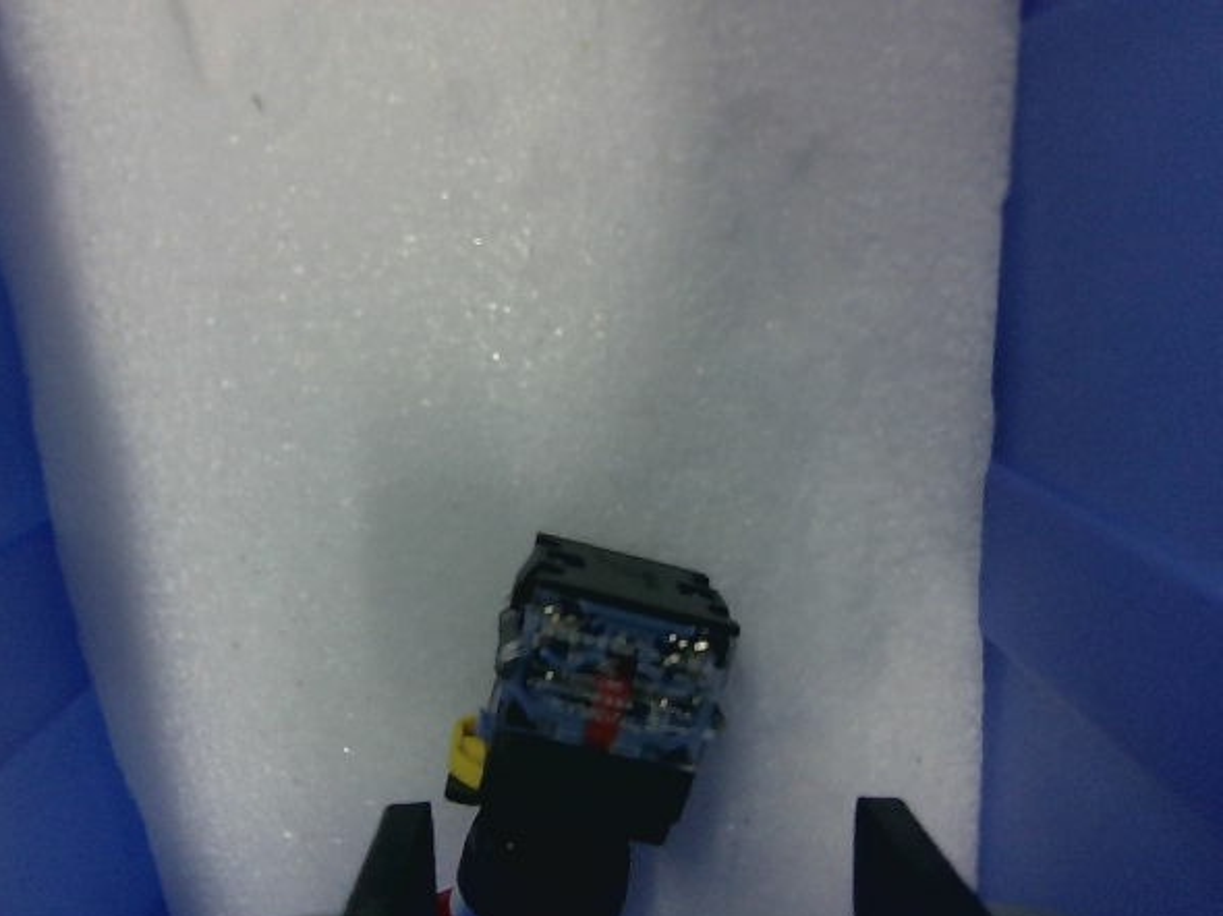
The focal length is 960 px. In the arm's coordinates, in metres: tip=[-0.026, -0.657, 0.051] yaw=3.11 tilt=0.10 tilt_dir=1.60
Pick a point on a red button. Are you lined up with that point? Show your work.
Red button: at (602, 728)
Where the gripper would land: (639, 845)
Offset right in the picture ≈ -0.007 m
Offset up in the picture ≈ 0.023 m
Picture right, in the arm's axes = (cos(yaw), sin(yaw)) = (cos(3.11), sin(3.11)) = (-1.000, 0.032)
Picture up, in the arm's axes = (-sin(yaw), cos(yaw)) = (-0.032, -1.000)
Move = offset right * picture right + offset up * picture up = -0.007 * (-1.000, 0.032) + 0.023 * (-0.032, -1.000) = (0.006, -0.023) m
Target = tip + move = (-0.026, -0.657) + (0.006, -0.023) = (-0.020, -0.680) m
Distance to move = sqrt(0.006^2 + (-0.023)^2) = 0.024 m
Lined up (within 0.02 m)? 0.024 >= 0.02, so no
